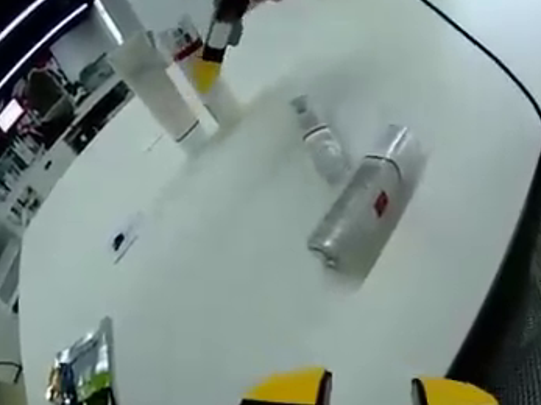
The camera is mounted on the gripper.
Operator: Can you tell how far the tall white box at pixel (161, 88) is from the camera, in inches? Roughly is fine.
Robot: Around 15 in.
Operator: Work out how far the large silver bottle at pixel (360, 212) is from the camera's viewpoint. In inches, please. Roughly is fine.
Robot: About 8 in.
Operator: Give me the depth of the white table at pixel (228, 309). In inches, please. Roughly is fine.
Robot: Maybe 10 in.
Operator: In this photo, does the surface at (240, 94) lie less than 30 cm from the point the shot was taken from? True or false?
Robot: false
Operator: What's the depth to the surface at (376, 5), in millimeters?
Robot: Close to 586 mm.
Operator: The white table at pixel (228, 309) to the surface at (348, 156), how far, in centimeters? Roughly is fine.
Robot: Straight line: 17 cm.
